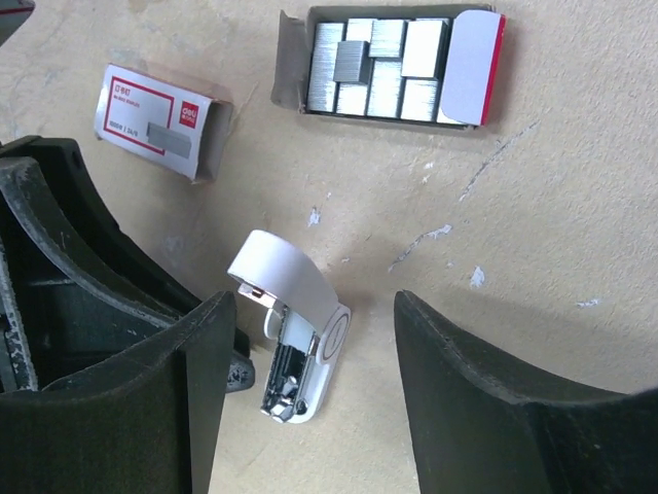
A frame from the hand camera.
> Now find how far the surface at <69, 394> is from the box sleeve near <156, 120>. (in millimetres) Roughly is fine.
169 mm.
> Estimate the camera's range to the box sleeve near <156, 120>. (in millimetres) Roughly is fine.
204 mm.
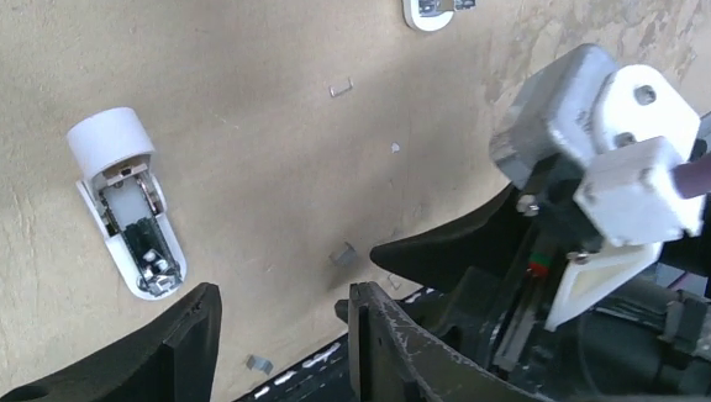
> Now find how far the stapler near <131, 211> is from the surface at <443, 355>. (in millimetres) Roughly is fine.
152 mm.
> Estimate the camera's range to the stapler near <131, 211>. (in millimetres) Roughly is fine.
202 mm.
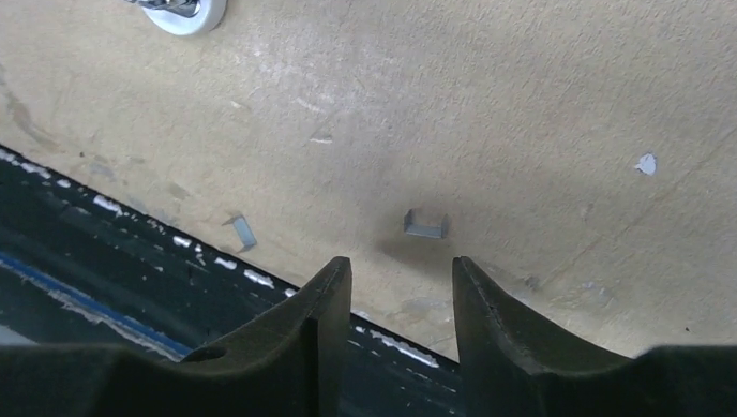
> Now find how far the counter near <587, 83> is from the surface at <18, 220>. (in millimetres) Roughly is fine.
246 mm.
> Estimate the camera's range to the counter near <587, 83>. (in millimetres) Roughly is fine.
118 mm.
